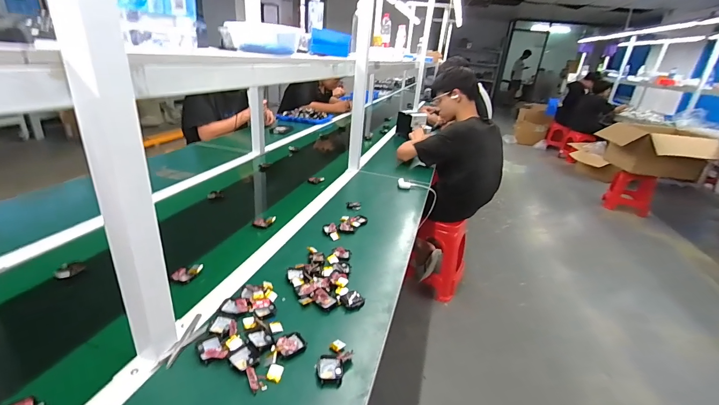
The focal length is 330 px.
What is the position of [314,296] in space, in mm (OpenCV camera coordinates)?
(-85, 176, 626)

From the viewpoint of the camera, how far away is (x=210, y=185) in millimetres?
1395

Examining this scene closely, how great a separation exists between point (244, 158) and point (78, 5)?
1.082 meters

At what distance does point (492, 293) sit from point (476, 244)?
0.286 m

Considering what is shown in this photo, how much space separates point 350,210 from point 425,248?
0.667 m

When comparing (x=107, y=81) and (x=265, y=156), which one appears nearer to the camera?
(x=107, y=81)

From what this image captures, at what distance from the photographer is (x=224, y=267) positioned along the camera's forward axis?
2.367 ft

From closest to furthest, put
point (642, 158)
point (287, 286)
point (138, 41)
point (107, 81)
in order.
point (107, 81), point (138, 41), point (287, 286), point (642, 158)

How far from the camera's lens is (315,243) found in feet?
2.641

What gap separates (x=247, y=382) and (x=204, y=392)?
55mm

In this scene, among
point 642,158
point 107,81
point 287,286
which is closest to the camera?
point 107,81

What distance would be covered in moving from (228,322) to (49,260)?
453mm

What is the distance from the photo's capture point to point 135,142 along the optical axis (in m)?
0.383

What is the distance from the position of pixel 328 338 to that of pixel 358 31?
99.1cm

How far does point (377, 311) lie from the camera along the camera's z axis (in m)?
0.623

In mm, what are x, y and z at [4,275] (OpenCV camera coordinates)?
(-673, 138, 633)

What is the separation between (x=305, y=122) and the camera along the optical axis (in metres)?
1.903

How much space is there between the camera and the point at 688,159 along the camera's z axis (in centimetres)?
199.6

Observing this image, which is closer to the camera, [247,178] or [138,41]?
[138,41]

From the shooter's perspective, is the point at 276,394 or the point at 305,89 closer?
the point at 276,394

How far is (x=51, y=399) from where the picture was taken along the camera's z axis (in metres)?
0.419

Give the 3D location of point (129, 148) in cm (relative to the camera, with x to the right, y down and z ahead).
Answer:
(-26.0, -6.1, 37.7)

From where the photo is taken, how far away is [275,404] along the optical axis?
0.450m
